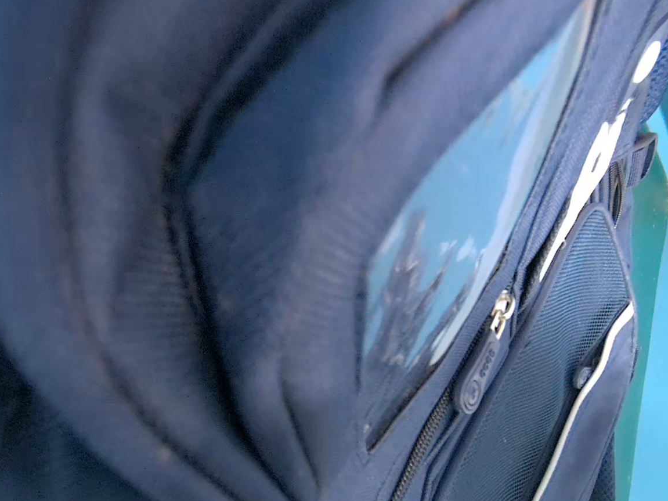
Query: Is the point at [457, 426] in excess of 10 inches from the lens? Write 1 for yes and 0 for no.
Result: 0
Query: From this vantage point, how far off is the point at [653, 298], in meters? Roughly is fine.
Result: 0.59 meters
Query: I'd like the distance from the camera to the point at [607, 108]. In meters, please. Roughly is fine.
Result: 0.16 meters
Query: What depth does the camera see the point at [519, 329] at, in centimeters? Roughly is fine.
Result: 19 centimeters
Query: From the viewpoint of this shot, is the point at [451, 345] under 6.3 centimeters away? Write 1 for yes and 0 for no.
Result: 0
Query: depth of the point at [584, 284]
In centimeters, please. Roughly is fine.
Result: 22 centimeters
